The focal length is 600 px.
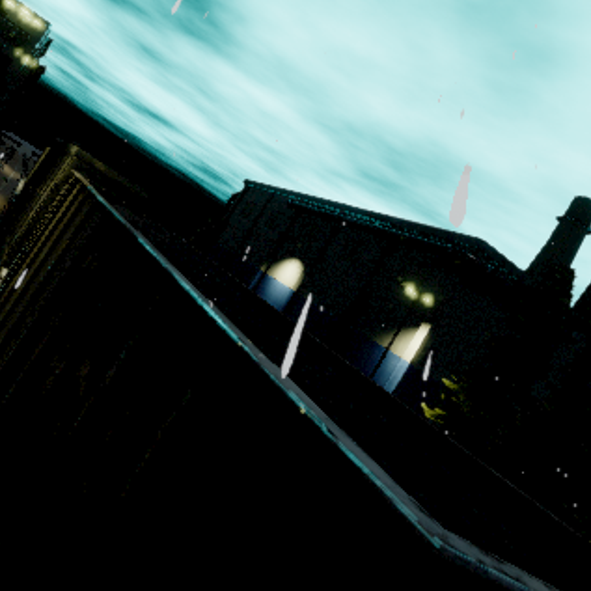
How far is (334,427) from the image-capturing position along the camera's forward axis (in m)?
2.23

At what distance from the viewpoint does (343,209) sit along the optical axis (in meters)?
63.7

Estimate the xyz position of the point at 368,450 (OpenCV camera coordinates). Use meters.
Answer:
(0.34, 0.71, 3.17)

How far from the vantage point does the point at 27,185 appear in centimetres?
2266

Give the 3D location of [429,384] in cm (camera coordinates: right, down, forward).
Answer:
(1011, 621, 4924)

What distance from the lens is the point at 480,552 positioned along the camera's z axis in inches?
72.0

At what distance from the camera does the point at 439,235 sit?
5023 cm

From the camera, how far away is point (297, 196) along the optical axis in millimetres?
73817

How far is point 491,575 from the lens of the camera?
1.69m

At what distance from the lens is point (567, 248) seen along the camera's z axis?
198 feet

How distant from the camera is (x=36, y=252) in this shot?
990 cm
